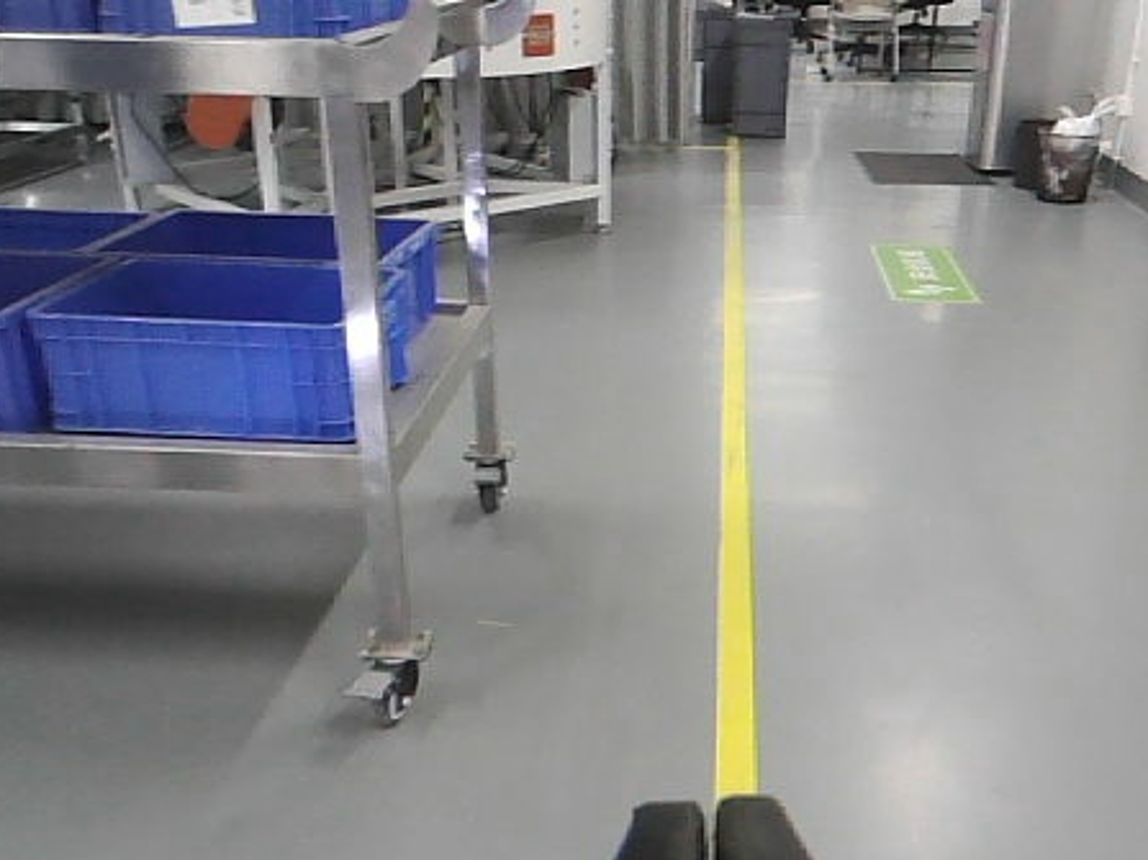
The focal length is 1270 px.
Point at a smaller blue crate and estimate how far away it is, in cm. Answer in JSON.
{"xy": [165, 347], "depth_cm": 168.5}
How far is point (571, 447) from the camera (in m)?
2.758
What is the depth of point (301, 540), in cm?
232.1
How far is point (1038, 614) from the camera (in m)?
2.136
